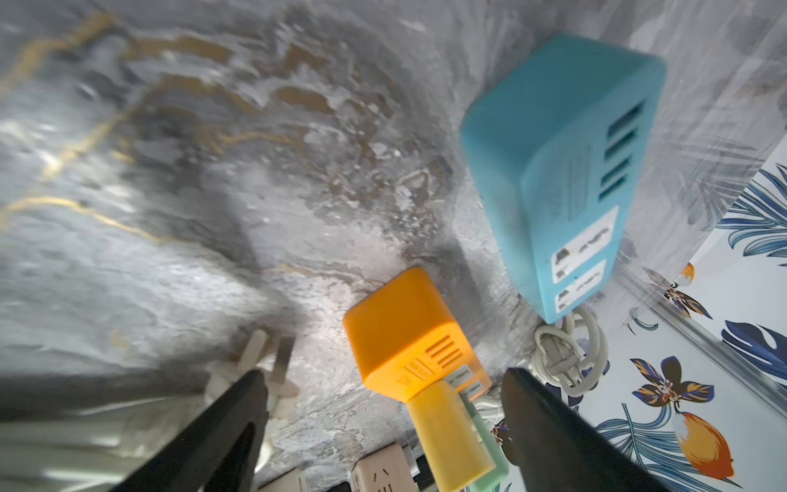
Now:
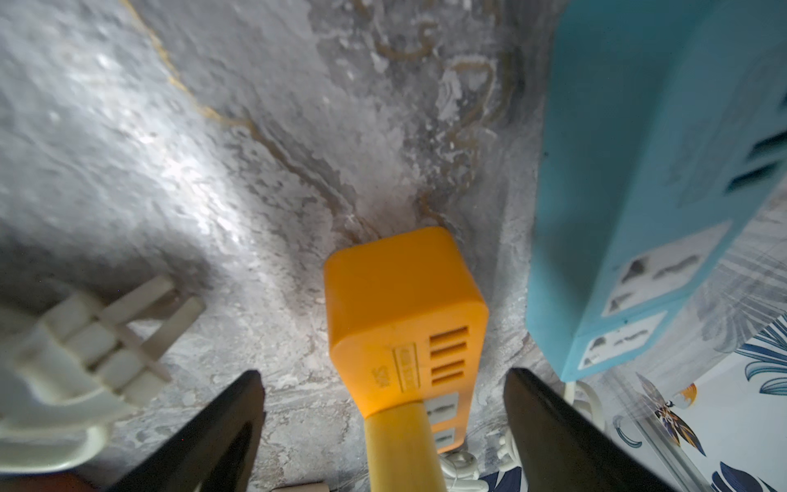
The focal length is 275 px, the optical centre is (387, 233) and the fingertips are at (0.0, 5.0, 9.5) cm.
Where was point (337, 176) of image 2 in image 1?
[345, 266]
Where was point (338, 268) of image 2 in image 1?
[353, 325]
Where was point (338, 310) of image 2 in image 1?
[360, 356]
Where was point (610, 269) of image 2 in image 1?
[543, 263]
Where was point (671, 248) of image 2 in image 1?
[580, 237]
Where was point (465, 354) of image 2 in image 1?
[456, 345]
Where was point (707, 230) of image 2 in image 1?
[602, 217]
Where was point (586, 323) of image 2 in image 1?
[544, 292]
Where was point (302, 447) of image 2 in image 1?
[371, 425]
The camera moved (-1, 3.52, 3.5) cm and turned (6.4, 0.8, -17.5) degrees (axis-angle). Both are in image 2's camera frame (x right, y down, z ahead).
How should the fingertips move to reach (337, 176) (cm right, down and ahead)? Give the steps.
In image 1: (345, 266)
Lens distortion: small
Corrected for the turn = (345, 266) rotated by (-6.4, -0.8, 17.5) degrees = (328, 282)
Parallax in y = 282 - 176 = 106 px
Pixels from centre = 282 - 233 = 49 px
Depth = (focal length × move down - pixels from centre × move ahead) / parallax = (275 × 3.52 - 49 × 3.5) / 106 = (968 - 171.5) / 106 = 796.5 / 106 = 7.5 cm
Right of the camera = (x - centre x) × depth / focal length = (337 - 387) × 7.5 / 275 = -1.4 cm
Down from the camera = (y - centre y) × depth / focal length = (176 - 233) × 7.5 / 275 = -1.6 cm
Offset = (right, down, depth) - fingertips = (-1.4, -1.6, 7.5) - (0.0, 5.0, 9.5) = (-1.4, -6.6, -2.0) cm
Between the fingers? no
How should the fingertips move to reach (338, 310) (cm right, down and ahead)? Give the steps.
In image 1: (360, 356)
Lens distortion: small, but non-square pixels can throw off triangulation
Estimated depth ≈ 8.0 cm
Right of the camera = (x - centre x) × depth / focal length = (338 - 387) × 8.0 / 275 = -1.4 cm
Down from the camera = (y - centre y) × depth / focal length = (310 - 233) × 8.0 / 275 = 2.2 cm
Offset = (right, down, depth) - fingertips = (-1.4, 2.2, 8.0) - (0.0, 5.0, 9.5) = (-1.4, -2.8, -1.5) cm
Between the fingers? no
